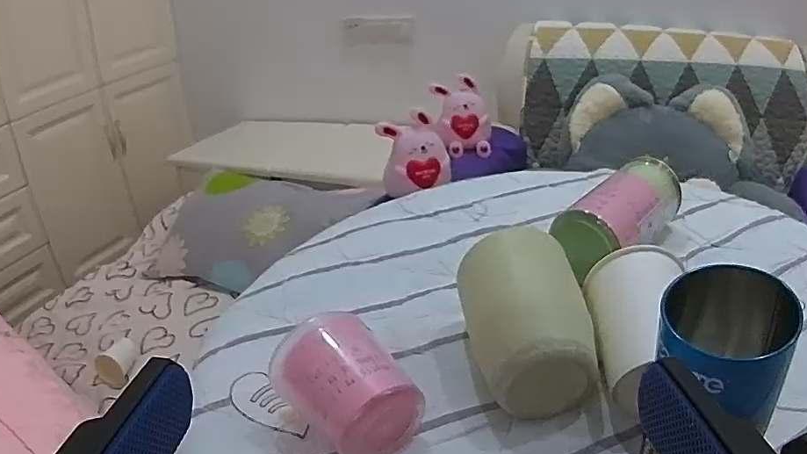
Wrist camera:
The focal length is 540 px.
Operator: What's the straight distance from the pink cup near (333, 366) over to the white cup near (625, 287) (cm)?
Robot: 17.3 centimeters
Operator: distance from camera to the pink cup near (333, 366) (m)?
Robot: 0.269 meters
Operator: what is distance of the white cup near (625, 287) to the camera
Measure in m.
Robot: 0.300 meters
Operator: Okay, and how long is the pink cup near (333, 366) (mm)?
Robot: 86 millimeters
